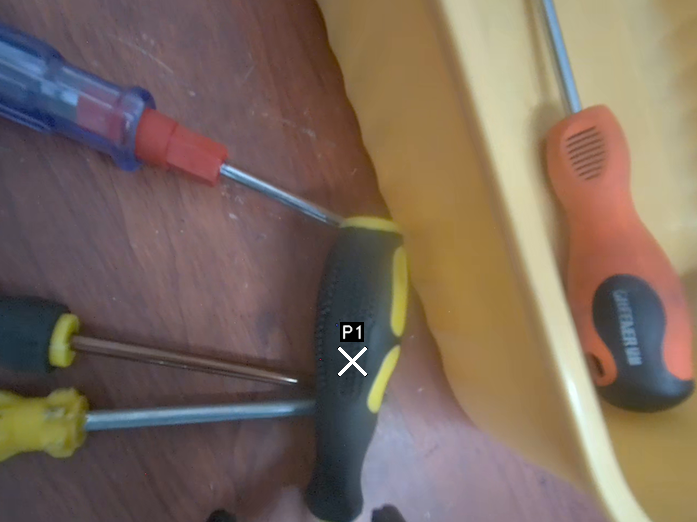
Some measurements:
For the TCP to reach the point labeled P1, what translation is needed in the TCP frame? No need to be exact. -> Right by 1 cm / up by 3 cm / forward by 2 cm
